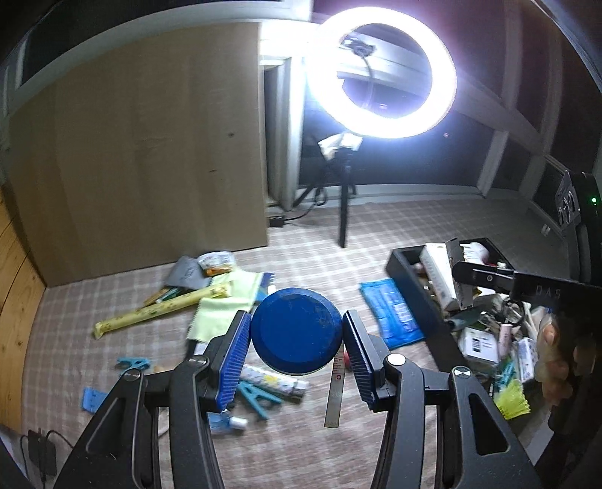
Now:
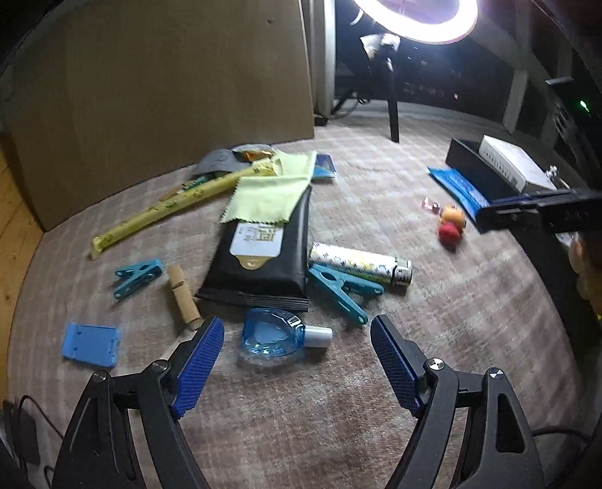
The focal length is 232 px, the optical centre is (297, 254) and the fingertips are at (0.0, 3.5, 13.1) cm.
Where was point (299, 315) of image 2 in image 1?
[230, 410]
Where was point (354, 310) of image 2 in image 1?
[261, 412]
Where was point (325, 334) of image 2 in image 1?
[242, 422]
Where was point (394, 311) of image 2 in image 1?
[289, 413]
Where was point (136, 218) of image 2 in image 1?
[127, 315]
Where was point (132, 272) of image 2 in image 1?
[130, 363]
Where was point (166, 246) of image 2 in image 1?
[151, 346]
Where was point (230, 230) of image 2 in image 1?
[192, 346]
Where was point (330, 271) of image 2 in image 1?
[250, 387]
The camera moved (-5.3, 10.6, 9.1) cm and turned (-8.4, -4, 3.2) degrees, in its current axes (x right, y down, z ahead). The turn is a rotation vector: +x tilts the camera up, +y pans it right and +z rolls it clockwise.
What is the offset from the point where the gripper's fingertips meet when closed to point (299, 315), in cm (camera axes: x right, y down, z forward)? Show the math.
In image 1: (230, 410)
Lens distortion: too large to triangulate
Depth ≈ 15.4 cm
Right of the camera ≈ 0.2 cm
Down from the camera ≈ 4.2 cm
From the fingertips = (right, down, depth) - fingertips = (0.2, 4.2, 15.4) - (0.0, 3.5, 13.1) = (0.2, 0.7, 2.3) cm
Would closing now pinch that exact spot? no
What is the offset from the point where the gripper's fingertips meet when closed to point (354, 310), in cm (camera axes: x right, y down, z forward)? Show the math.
In image 1: (261, 412)
Lens distortion: too large to triangulate
Depth ≈ 14.2 cm
Right of the camera ≈ 3.7 cm
Down from the camera ≈ 3.6 cm
From the fingertips = (right, down, depth) - fingertips = (3.7, 3.6, 14.2) - (0.0, 3.5, 13.1) = (3.7, 0.1, 1.1) cm
Would closing now pinch that exact spot? maybe
